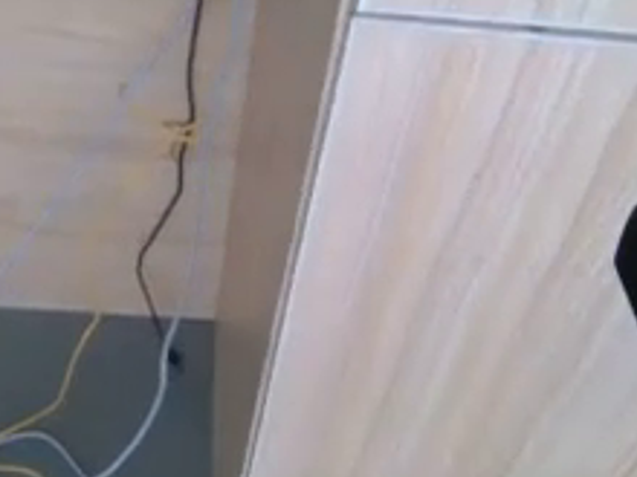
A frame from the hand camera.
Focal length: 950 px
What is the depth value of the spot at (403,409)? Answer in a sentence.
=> I'd estimate 76.4cm.
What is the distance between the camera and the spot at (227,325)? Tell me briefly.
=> Maybe 111.0cm.
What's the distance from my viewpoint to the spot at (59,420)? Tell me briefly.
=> Depth: 122.2cm.
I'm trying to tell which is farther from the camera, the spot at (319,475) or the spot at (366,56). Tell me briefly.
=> The spot at (319,475), by depth.
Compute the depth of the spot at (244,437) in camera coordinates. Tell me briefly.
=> About 83.3cm.
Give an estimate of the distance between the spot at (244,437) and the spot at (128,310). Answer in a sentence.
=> That's roughly 57.1cm.
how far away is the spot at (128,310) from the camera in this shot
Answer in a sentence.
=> That's 136.2cm.
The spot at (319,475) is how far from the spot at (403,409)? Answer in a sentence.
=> They're about 11.0cm apart.
